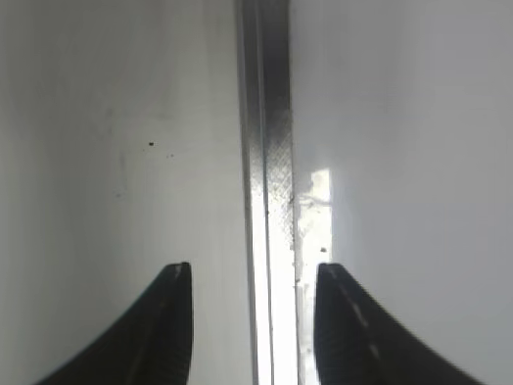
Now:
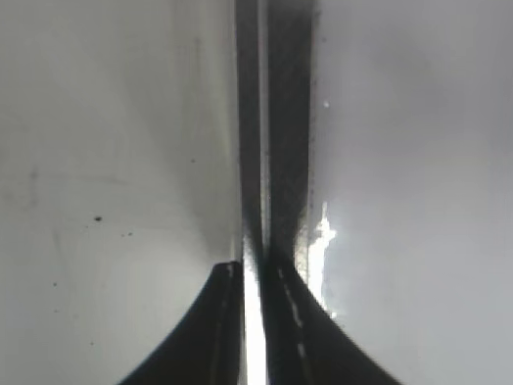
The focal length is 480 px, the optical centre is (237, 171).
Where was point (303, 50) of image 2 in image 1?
[282, 25]
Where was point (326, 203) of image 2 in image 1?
[301, 125]
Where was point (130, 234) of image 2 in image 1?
[175, 152]
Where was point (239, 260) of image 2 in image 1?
[246, 169]
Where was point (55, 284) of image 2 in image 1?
[123, 192]
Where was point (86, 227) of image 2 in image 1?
[143, 150]
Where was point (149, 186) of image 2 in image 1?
[188, 117]
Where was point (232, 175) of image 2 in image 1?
[241, 108]
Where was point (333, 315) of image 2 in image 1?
[310, 210]
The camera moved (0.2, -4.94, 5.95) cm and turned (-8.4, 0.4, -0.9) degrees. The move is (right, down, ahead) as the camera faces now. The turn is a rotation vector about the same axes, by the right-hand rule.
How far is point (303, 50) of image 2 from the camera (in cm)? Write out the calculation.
Match in image 1: (282, 25)
Lens distortion: small
Corrected for the turn = (282, 25) rotated by (8.4, -0.4, 0.9) degrees = (284, -55)
Parallax in y = -55 - 50 = -105 px
Pixels from centre = -55 - 171 = -226 px
Depth = (focal length × move down - pixels from centre × move ahead) / parallax = (480 × (-4.94) - (-226) × 5.95) / (-105) = (-2371.2 - (-1344.7)) / (-105) = -1026.5 / (-105) = 9.8 cm
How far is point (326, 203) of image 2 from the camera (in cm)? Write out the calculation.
Match in image 1: (301, 125)
Lens distortion: small
Corrected for the turn = (301, 125) rotated by (8.4, -0.4, 0.9) degrees = (300, 54)
Parallax in y = 54 - 203 = -149 px
Pixels from centre = 54 - 171 = -117 px
Depth = (focal length × move down - pixels from centre × move ahead) / parallax = (480 × (-4.94) - (-117) × 5.95) / (-149) = (-2371.2 - (-696.15)) / (-149) = -1675.05 / (-149) = 11.2 cm
